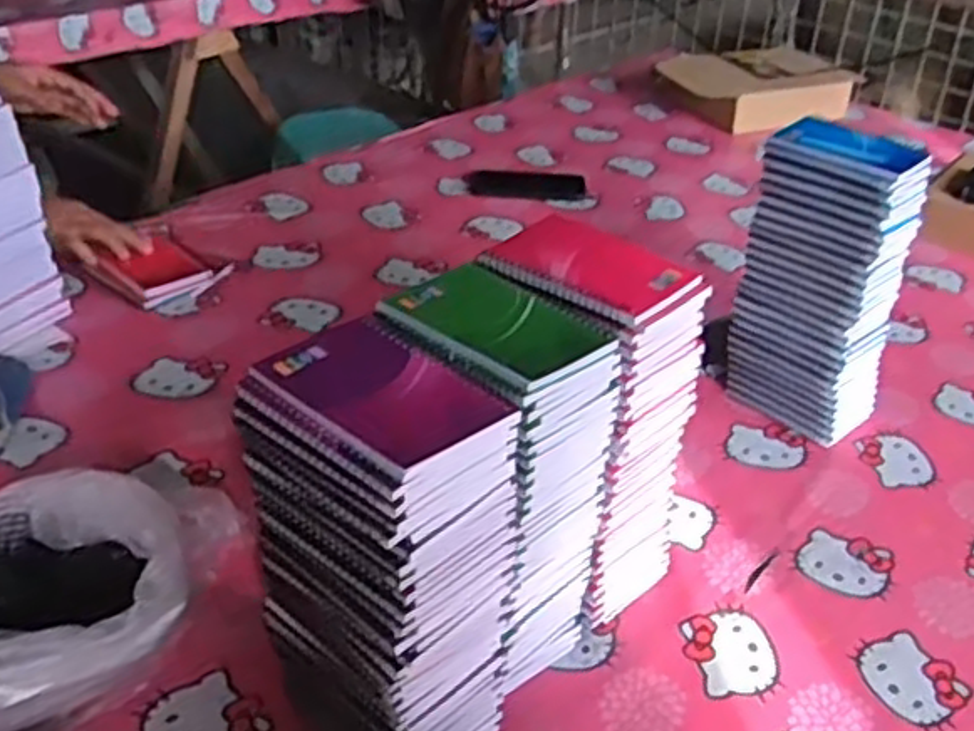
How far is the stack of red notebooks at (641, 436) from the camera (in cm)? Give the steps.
Edges: (544, 217), (656, 583)
Actual span ≈ 28.9 cm
Apparent span = √((656 − 544)² + (583 − 217)²) = 383 px
Focal length ≈ 970 px
Depth = focal length × actual span / apparent span = 970 × 28.9 / 383 = 73.2 cm
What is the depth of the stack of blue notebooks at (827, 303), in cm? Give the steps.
Edges: (861, 130), (785, 426)
Actual span ≈ 29.8 cm
Apparent span = √((861 − 785)² + (426 − 130)²) = 306 px
Depth = focal length × actual span / apparent span = 970 × 29.8 / 306 = 94.5 cm
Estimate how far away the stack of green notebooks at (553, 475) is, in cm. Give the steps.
Edges: (448, 272), (572, 649)
Actual span ≈ 27.4 cm
Apparent span = √((572 − 448)² + (649 − 272)²) = 397 px
Depth = focal length × actual span / apparent span = 970 × 27.4 / 397 = 66.9 cm
